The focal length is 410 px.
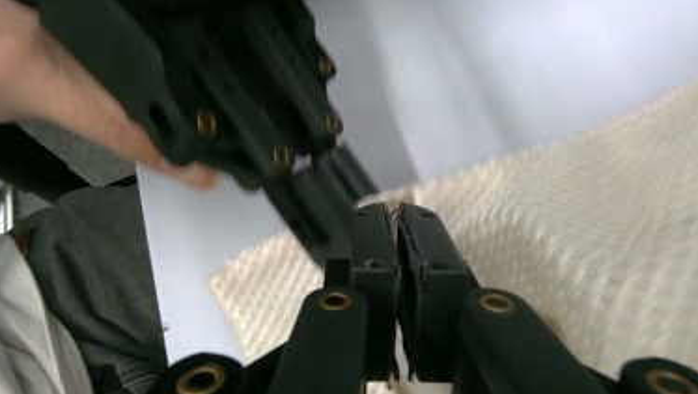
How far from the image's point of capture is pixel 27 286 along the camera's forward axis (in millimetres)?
299

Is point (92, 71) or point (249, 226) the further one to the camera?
point (249, 226)

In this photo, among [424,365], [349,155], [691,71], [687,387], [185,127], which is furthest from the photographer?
[691,71]

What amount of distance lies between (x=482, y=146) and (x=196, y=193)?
141 millimetres

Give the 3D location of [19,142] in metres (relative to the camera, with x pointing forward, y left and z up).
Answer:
(0.384, 0.312, 0.051)

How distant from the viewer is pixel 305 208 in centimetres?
12.8

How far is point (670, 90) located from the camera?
0.561 feet

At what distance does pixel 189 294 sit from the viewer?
19.0 centimetres

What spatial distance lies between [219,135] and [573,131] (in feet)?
0.484

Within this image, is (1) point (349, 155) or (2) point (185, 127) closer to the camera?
(2) point (185, 127)

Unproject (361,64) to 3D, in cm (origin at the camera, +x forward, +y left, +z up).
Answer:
(20.9, -0.6, 6.8)

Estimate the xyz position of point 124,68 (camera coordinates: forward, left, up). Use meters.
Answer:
(0.101, 0.056, 0.032)

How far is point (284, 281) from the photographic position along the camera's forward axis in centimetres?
15.6

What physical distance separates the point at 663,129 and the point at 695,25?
5.5cm

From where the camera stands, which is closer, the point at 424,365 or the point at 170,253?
the point at 424,365

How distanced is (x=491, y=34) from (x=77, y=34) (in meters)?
0.173

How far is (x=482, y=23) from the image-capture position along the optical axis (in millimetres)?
202

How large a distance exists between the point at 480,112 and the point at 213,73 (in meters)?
0.125

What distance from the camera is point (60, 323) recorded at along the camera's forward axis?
0.297 m

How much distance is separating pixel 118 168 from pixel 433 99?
3.297 feet

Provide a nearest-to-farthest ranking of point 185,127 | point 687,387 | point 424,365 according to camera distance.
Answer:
point 687,387 → point 424,365 → point 185,127

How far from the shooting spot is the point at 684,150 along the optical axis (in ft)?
0.521

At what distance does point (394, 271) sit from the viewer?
0.243ft
